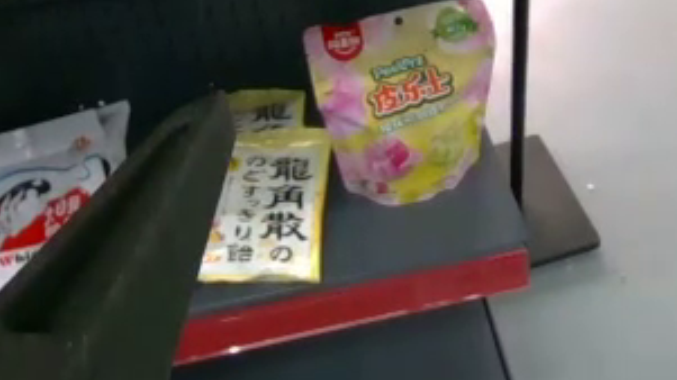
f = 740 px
Which is closer to the camera if you compare pixel [316, 194] and pixel [626, 212]? Reply in plain English.
Answer: pixel [316, 194]
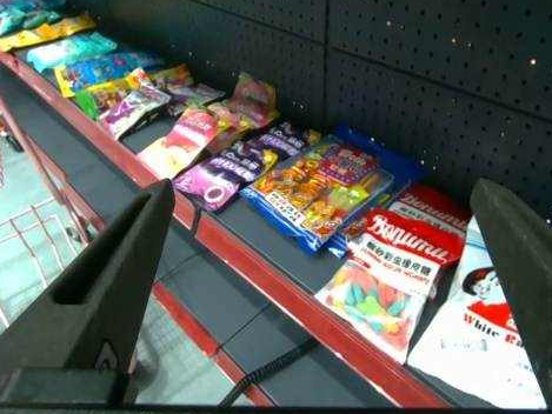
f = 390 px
Which is closer to the camera if you compare pixel [93, 148] and pixel [368, 387]? Reply in plain English.
Answer: pixel [368, 387]
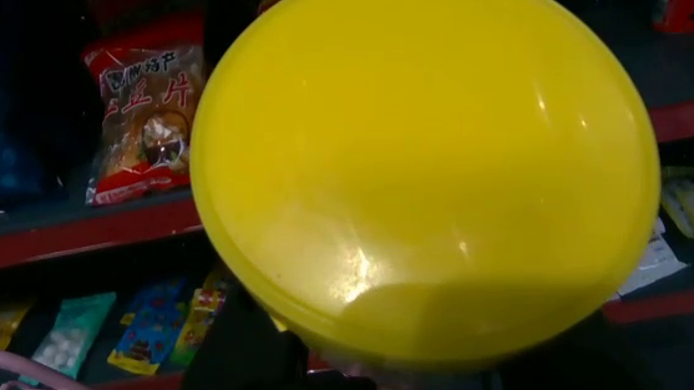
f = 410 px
Which is closer to the camera if you compare pixel [692, 197] and pixel [60, 199]? Reply in plain English.
Answer: pixel [60, 199]
